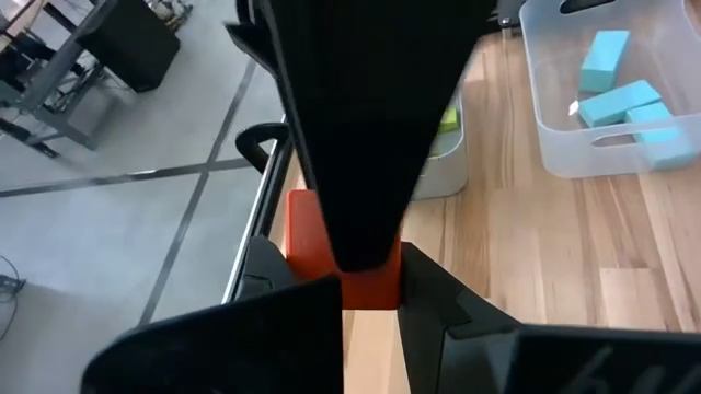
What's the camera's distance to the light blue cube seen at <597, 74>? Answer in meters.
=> 0.359 m
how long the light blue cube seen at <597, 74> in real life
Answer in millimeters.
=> 69 mm
